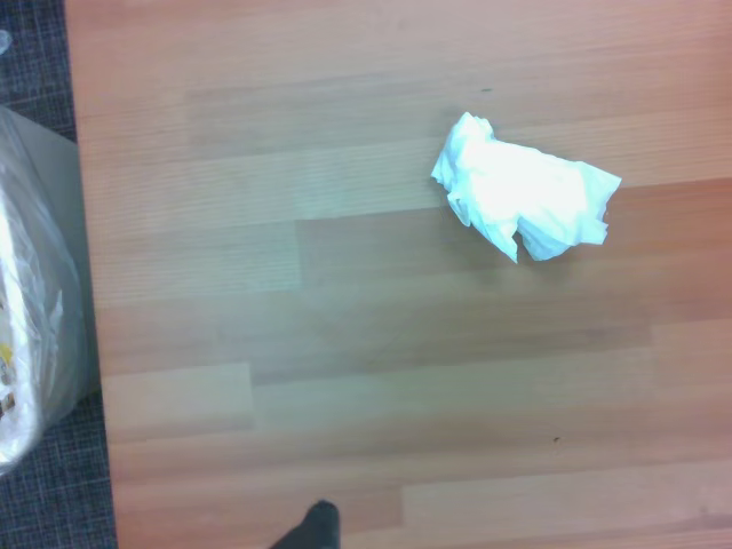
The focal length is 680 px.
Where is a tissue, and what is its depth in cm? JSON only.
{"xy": [525, 205], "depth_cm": 37.5}
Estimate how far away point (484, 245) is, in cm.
41.5
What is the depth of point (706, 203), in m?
0.414
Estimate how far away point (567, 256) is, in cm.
41.4
